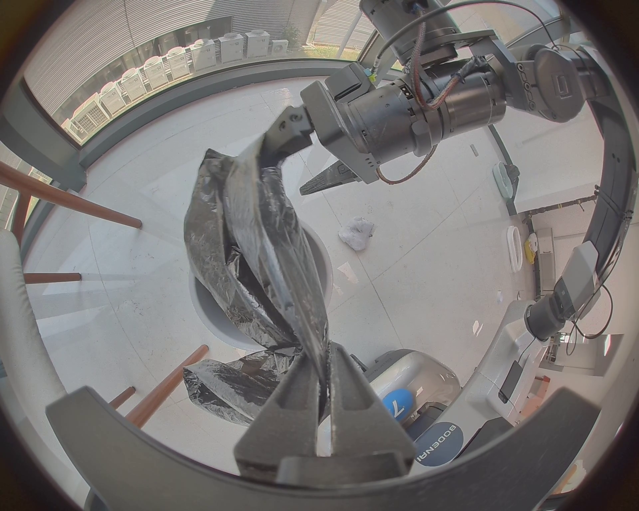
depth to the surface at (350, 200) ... 59.3 centimeters
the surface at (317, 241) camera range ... 28.3 centimeters
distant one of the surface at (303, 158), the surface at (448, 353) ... The surface at (448, 353)
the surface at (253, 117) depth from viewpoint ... 50.5 centimeters
